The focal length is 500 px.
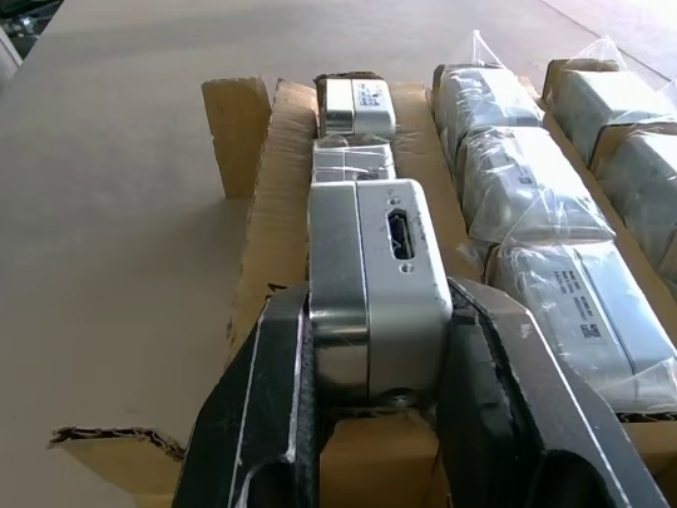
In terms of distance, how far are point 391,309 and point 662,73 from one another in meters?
0.304

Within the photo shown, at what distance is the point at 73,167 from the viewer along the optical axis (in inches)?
9.09

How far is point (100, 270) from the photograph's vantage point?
0.180m

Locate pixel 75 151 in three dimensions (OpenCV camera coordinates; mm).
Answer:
(-129, -51, 241)

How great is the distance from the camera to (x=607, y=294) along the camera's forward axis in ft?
0.327

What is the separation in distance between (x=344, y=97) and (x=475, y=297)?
10.2 centimetres

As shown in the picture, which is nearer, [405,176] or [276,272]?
[276,272]

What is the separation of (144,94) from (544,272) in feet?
0.829

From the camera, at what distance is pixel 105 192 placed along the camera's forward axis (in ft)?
0.707

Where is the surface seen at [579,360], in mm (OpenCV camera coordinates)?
(41, 18, 85)

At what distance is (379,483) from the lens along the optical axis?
0.086m

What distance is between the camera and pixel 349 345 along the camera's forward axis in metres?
0.076

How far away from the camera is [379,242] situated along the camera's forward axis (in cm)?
8.6

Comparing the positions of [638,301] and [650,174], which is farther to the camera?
[650,174]

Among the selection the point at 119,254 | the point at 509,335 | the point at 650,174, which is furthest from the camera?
the point at 119,254

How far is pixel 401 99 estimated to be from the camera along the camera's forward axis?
7.54 inches

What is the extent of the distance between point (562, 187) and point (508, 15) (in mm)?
293

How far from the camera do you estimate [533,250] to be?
0.110m

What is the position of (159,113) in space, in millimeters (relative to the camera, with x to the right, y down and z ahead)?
(-96, -75, 264)

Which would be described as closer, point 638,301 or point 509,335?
point 509,335

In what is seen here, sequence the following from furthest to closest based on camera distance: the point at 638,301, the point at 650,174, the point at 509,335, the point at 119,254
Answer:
the point at 119,254
the point at 650,174
the point at 638,301
the point at 509,335

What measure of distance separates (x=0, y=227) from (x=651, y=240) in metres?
0.233

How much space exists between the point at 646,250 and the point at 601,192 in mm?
27
